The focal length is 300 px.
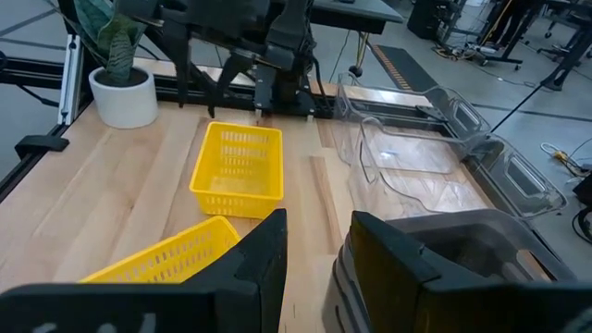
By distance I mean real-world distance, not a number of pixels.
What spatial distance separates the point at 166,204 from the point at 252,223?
0.119 metres

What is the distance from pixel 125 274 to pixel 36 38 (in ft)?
10.708

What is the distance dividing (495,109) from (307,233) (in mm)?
3369

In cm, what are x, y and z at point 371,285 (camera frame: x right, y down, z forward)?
(2.2, 3.3, 8.6)

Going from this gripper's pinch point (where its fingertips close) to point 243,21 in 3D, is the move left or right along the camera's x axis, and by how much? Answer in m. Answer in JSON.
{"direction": "left", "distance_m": 0.057}

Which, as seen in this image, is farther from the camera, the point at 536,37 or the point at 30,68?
the point at 536,37

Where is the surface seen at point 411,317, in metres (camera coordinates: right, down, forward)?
(0.025, 0.032, 0.064)

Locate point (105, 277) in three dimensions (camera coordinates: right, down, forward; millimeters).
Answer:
(-170, 98, 268)

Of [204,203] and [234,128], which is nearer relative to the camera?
[204,203]

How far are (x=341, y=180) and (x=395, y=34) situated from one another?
467.0cm

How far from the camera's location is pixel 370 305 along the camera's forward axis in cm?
8.7

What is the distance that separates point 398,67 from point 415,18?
161.5cm

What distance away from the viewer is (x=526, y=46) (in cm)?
517.6

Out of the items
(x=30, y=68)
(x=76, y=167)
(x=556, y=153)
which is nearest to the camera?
(x=76, y=167)

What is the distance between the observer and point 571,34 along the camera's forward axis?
181.63 inches

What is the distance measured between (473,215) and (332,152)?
10.78 inches

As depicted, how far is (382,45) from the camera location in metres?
3.935

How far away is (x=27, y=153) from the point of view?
0.430 metres

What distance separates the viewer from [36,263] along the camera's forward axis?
1.029ft

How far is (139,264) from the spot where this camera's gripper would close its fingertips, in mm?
250

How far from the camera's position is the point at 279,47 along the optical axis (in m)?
0.324

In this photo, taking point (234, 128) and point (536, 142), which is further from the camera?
point (536, 142)

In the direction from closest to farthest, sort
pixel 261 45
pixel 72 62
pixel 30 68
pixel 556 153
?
pixel 261 45 → pixel 72 62 → pixel 30 68 → pixel 556 153

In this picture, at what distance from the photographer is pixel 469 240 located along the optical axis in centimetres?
33.7

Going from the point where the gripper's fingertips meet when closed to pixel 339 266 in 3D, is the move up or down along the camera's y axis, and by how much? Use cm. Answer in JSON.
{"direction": "down", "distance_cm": 6.9}

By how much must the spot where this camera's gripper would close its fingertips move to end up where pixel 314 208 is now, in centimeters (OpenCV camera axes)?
(1.9, 4.1, 33.4)

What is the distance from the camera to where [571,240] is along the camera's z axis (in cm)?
175.2
